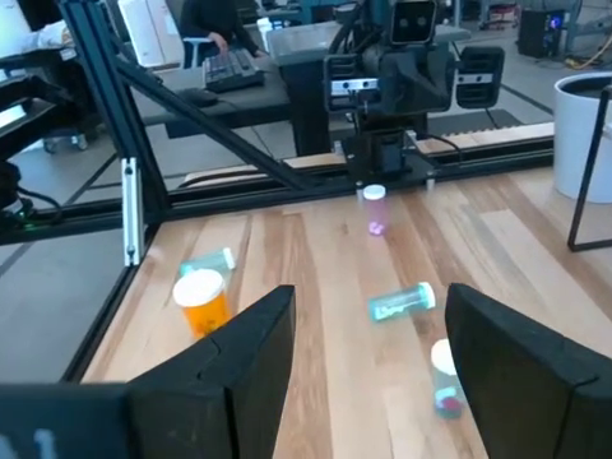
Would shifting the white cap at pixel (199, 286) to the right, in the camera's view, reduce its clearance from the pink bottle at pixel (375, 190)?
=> Yes
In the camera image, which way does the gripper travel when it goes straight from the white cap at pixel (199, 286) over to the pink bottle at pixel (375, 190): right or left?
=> Right
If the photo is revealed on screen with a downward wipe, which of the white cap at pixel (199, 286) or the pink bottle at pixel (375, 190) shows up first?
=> The pink bottle
